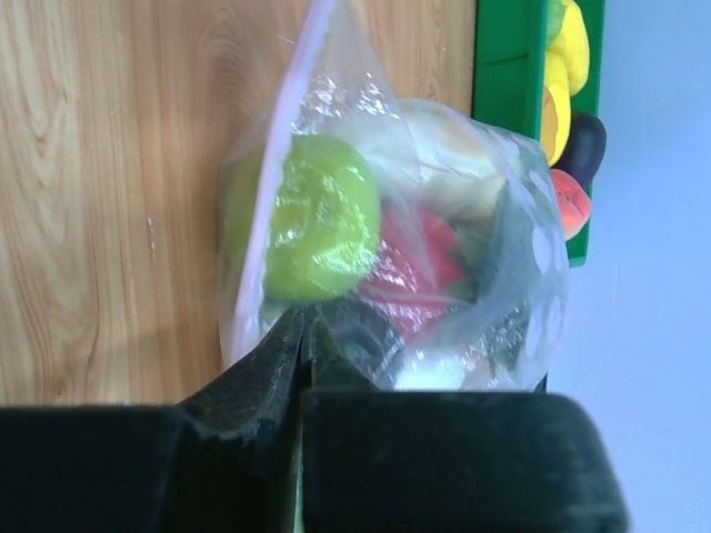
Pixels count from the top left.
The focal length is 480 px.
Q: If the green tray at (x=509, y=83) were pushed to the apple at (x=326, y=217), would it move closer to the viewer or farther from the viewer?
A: closer
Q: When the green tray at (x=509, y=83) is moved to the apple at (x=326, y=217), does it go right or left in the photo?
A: left
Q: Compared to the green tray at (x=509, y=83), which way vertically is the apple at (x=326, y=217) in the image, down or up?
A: down
